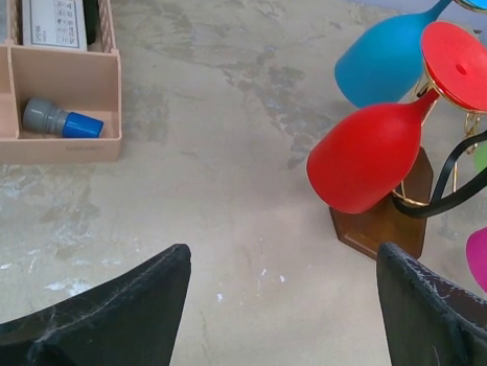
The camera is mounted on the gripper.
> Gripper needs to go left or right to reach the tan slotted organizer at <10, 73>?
left
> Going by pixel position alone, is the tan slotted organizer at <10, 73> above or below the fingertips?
above
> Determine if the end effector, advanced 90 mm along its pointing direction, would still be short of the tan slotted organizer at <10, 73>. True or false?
true
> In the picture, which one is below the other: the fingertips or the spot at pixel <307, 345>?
the spot at pixel <307, 345>
